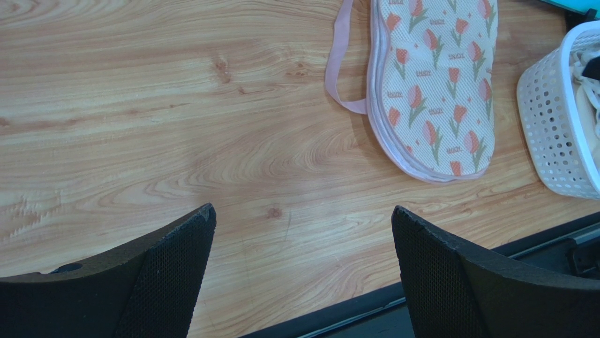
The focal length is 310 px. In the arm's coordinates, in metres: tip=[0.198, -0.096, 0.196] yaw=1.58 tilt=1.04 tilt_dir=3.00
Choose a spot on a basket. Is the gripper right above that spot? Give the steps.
Basket: at (553, 130)
Where the gripper would land: (260, 214)
Gap right in the image ≈ 0.365 m
Gap up in the image ≈ 0.109 m
Image right, in the arm's axes = (cos(yaw), sin(yaw)) = (cos(1.58), sin(1.58)) = (-0.009, 1.000)
Image up, in the arm's axes = (-sin(yaw), cos(yaw)) = (-1.000, -0.009)
Move = gap right × image right + gap up × image up = 0.365 × (-0.009, 1.000) + 0.109 × (-1.000, -0.009) = (-0.112, 0.364) m
Goal = tip + move = (0.198, -0.096) + (-0.112, 0.364) = (0.086, 0.268) m
Length of the move = √((-0.112)² + 0.364²) = 0.381 m
Lined up (within 0.02 m)? 0.381 ≥ 0.02, so no
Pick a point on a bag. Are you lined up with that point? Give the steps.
Bag: at (425, 106)
Where the gripper would land: (260, 214)
Gap right in the image ≈ 0.194 m
Gap up in the image ≈ 0.132 m
Image right, in the arm's axes = (cos(yaw), sin(yaw)) = (cos(1.58), sin(1.58)) = (-0.009, 1.000)
Image up, in the arm's axes = (-sin(yaw), cos(yaw)) = (-1.000, -0.009)
Move = gap right × image right + gap up × image up = 0.194 × (-0.009, 1.000) + 0.132 × (-1.000, -0.009) = (-0.134, 0.193) m
Goal = tip + move = (0.198, -0.096) + (-0.134, 0.193) = (0.064, 0.097) m
Length of the move = √((-0.134)² + 0.193²) = 0.235 m
Lined up (within 0.02 m)? 0.235 ≥ 0.02, so no
